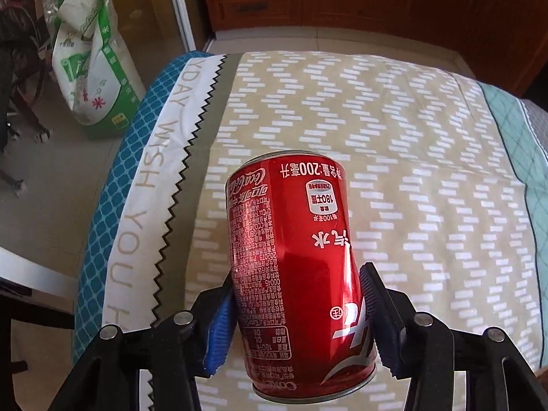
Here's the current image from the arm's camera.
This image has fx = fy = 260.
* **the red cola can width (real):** 0.04 metres
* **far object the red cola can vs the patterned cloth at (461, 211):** the patterned cloth
